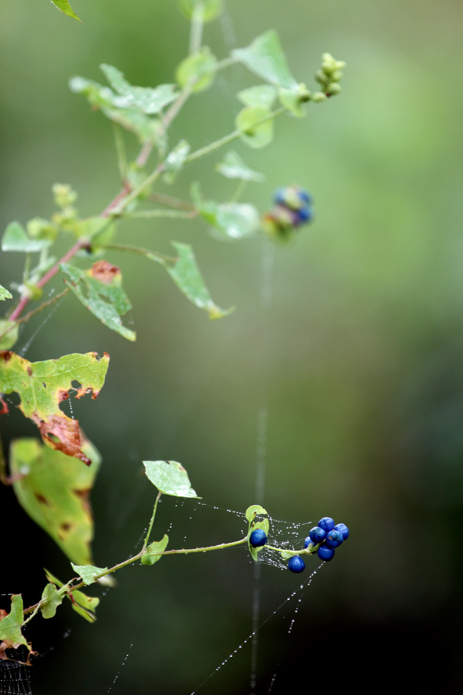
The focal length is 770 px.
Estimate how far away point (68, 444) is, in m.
0.266
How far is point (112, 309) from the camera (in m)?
0.268
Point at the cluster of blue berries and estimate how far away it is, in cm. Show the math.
Location: (313, 540)
Opposite edges: (253, 547), (348, 537)
Size in the image = √((348 - 253)² + (547 - 537)²) = 96 px
Actual size ≈ 3.6 cm
Depth = focal length × actual size / size in the image = 770 × 3.6 / 96 = 28.9 cm
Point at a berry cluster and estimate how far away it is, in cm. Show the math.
Location: (288, 211)
Opposite edges: (269, 233), (306, 191)
Size in the image = √((306 - 269)² + (233 - 191)²) = 56 px
Actual size ≈ 1.7 cm
Depth = focal length × actual size / size in the image = 770 × 1.7 / 56 = 23.4 cm
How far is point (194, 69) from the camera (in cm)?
26.5
